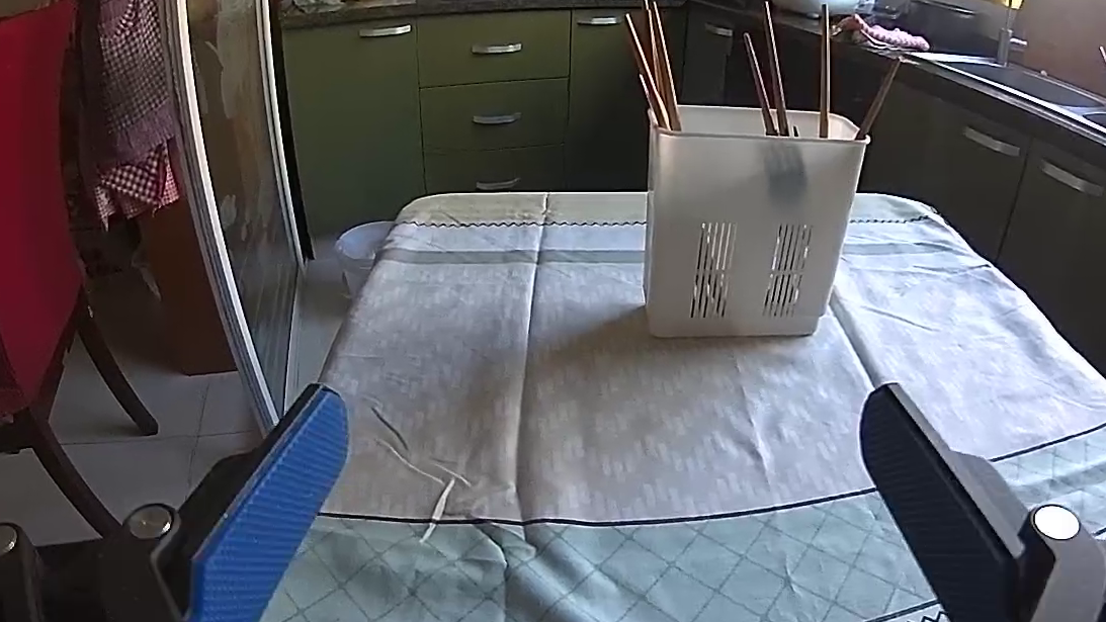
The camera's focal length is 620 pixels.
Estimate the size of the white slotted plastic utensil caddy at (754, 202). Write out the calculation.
Real span ≈ 16.2 cm
Endpoints: (749, 335), (759, 111)
Span in pixels = sqrt((759 - 749)^2 + (335 - 111)^2) = 224 px
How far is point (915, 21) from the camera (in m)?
1.478
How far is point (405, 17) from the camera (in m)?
1.650
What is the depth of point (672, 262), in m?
0.416
